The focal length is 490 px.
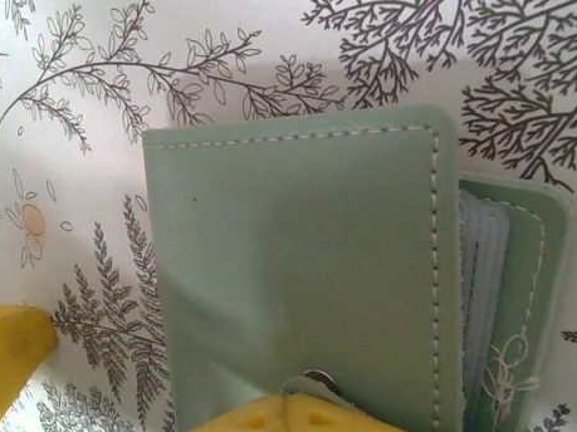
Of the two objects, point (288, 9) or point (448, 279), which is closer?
point (448, 279)

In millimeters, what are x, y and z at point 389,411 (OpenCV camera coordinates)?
(17, 33, 82)

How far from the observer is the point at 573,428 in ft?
0.27

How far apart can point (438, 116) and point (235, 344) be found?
0.199 feet

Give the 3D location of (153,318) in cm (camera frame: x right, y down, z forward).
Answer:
(-3.8, 2.9, 13.9)

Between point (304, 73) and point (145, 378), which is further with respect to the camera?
point (145, 378)

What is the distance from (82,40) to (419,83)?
0.302ft

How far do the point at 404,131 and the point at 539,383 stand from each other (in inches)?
1.97

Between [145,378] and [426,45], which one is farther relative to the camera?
[145,378]

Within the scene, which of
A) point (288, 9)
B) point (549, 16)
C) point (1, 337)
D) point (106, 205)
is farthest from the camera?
point (1, 337)

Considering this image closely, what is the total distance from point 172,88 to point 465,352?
0.276 feet

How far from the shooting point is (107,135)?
0.13m

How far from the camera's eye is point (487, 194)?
3.13 inches

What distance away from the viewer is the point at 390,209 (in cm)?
7.5

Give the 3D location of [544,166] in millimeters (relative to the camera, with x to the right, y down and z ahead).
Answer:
(39, -8, 76)

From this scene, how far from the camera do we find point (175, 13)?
109mm

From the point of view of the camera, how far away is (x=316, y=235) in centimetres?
8.3

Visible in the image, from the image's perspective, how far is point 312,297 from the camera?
0.284 ft

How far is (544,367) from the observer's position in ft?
0.27

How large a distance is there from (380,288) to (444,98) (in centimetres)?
3.3

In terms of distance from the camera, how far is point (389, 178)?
2.92 inches

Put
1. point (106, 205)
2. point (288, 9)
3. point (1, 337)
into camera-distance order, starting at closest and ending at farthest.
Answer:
point (288, 9) → point (106, 205) → point (1, 337)

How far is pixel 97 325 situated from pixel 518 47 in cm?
14.1
